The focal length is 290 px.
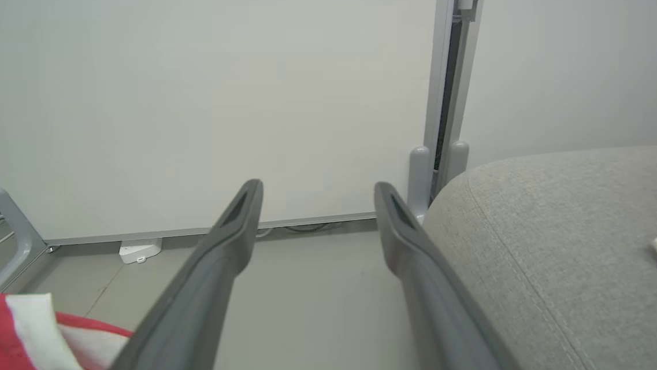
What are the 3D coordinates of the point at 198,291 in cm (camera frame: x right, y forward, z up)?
(-3.0, 6.5, -2.5)

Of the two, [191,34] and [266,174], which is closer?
[191,34]

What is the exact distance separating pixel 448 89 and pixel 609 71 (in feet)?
1.03

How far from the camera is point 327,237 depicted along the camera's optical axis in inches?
28.76

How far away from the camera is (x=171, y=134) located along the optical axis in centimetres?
53.4

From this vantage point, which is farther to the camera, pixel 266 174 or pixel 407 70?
pixel 266 174

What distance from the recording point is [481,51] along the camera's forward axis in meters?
0.49

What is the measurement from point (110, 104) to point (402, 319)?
26.38 inches

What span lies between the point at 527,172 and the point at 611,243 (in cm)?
11.2

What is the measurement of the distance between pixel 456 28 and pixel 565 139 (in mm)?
363

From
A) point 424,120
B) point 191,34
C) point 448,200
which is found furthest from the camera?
point 424,120

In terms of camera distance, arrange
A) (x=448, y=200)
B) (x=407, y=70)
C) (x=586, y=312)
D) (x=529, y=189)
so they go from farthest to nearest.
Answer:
(x=407, y=70) > (x=448, y=200) > (x=529, y=189) > (x=586, y=312)

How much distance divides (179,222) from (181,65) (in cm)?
36.2

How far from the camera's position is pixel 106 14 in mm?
416

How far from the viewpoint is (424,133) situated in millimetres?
569

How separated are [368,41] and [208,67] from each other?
278 mm

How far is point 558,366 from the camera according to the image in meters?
0.17

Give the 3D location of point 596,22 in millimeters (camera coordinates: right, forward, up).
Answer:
(469, 468, 284)

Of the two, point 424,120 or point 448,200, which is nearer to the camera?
point 448,200

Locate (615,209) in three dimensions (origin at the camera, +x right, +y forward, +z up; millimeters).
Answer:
(230, 222, -20)

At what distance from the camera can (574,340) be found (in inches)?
6.56

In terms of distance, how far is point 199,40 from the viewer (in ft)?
1.47

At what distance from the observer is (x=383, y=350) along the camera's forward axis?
492mm
